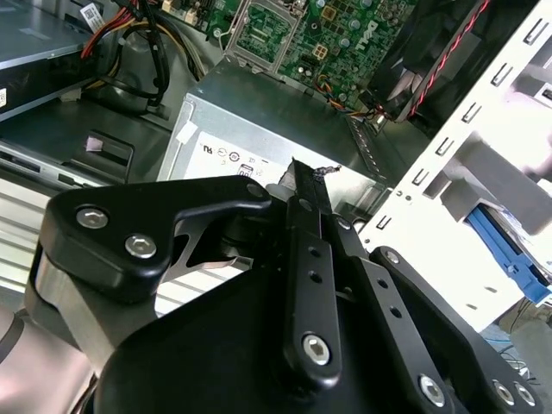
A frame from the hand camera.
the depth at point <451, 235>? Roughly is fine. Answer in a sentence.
Seen from the camera, point <451, 235> lies at a depth of 44 centimetres.

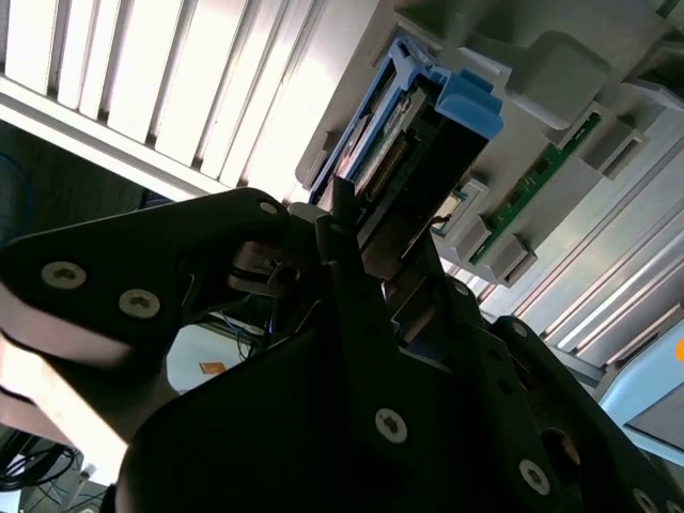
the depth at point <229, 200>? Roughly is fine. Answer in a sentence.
Seen from the camera, point <229, 200> lies at a depth of 11 centimetres.

